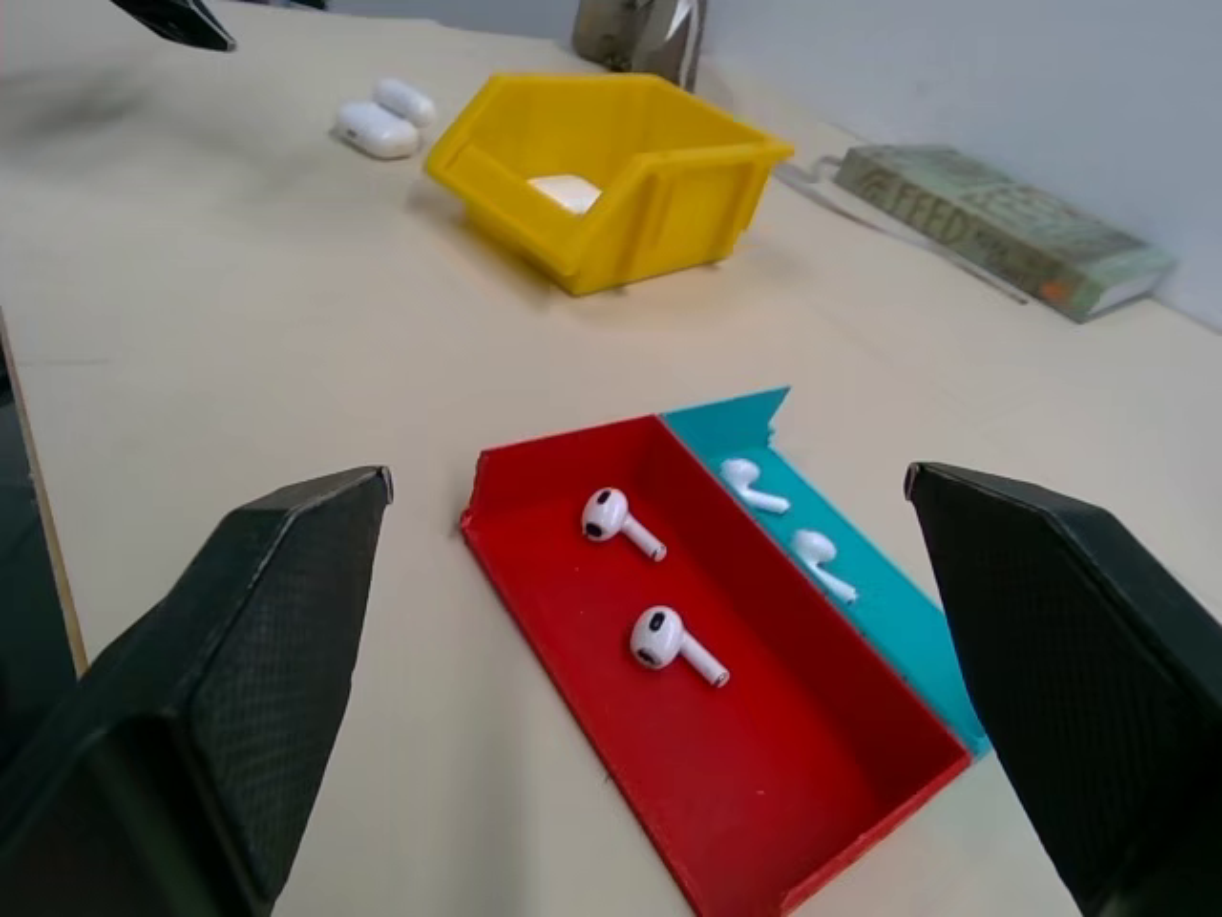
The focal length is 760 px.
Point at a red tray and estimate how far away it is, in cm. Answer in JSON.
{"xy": [760, 782], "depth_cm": 22.5}
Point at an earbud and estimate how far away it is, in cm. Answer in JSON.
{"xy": [659, 639], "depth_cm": 24.3}
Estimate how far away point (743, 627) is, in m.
0.269
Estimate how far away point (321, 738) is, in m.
0.077
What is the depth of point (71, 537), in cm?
22.9
